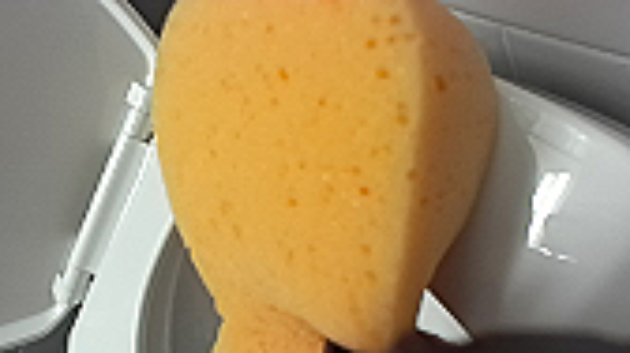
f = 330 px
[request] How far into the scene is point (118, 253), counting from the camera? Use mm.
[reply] 277 mm
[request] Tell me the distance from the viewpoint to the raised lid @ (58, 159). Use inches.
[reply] 10.5 in
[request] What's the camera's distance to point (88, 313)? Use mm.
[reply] 293 mm
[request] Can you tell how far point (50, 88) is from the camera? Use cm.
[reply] 25.0 cm
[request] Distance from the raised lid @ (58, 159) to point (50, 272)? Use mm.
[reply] 107 mm
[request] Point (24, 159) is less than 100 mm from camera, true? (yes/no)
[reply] No
